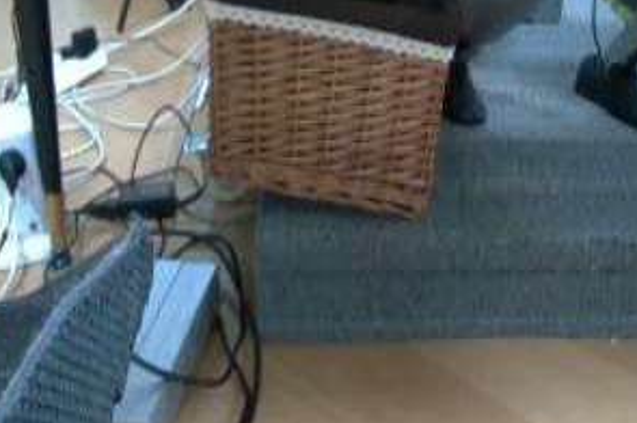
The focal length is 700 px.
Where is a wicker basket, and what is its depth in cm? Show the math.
Pixel: (327, 106)
Opposite edges: (213, 90), (438, 132)
Size in pixels = sqrt((438 - 213)^2 + (132 - 90)^2) = 229 px
Actual size: about 28.5 cm
Depth = focal length * actual size / size in pixels = 700 * 28.5 / 229 = 87.1 cm
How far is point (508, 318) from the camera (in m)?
0.944
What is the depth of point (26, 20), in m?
0.861
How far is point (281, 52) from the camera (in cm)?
84.3
